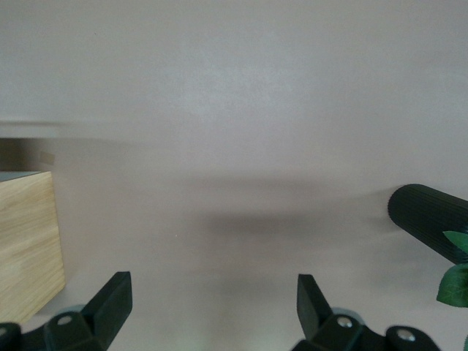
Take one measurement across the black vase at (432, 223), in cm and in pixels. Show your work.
True span ≈ 8.8 cm
Edge pixels: (421, 240), (451, 195)
Apparent span = √((451 − 421)² + (240 − 195)²) = 54 px
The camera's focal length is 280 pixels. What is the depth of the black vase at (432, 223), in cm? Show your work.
Depth = focal length × true span / apparent span = 280 × 8.8 / 54 = 45.6 cm
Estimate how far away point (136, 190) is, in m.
0.574
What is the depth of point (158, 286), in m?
0.613
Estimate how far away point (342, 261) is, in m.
0.595
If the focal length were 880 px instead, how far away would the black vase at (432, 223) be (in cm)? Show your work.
Depth = focal length × true span / apparent span = 880 × 8.8 / 54 = 143.4 cm
